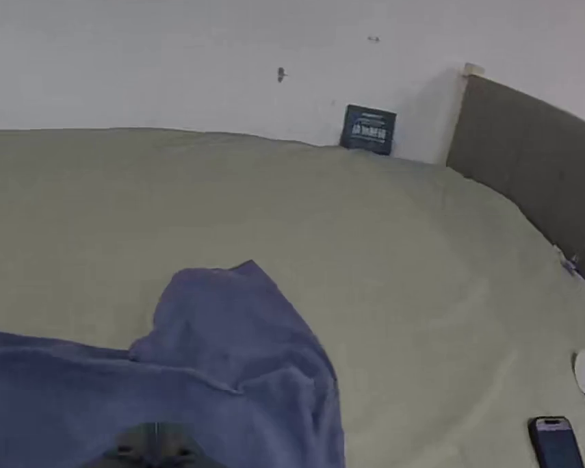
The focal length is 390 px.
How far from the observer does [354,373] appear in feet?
1.296

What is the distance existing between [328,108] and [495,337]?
2.859 ft

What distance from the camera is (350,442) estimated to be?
323mm

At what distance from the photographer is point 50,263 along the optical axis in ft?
1.364

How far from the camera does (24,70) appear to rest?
2.892 ft

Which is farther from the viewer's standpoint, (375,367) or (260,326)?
(375,367)

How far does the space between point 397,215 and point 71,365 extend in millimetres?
657

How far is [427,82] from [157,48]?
0.849 meters

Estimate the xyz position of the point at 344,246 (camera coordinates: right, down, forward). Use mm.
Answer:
(83, 19, 619)

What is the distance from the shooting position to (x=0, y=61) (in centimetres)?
84.5

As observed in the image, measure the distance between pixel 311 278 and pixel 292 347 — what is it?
0.208 meters

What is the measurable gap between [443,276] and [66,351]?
1.786 feet

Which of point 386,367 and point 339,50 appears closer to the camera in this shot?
point 386,367

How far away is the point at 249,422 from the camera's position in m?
0.252

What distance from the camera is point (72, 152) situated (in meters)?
0.763

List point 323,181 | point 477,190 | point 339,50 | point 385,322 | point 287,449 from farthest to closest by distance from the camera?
point 339,50 → point 477,190 → point 323,181 → point 385,322 → point 287,449

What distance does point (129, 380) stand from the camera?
260 mm

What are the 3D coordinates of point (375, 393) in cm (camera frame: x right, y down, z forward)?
(9.3, 15.8, 38.1)

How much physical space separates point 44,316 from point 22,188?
0.360 metres

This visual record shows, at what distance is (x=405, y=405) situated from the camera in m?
0.374

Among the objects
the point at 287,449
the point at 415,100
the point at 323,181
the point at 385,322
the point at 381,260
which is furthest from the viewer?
the point at 415,100

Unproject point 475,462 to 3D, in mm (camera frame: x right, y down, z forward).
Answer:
(202, 215, 331)

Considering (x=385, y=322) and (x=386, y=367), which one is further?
(x=385, y=322)
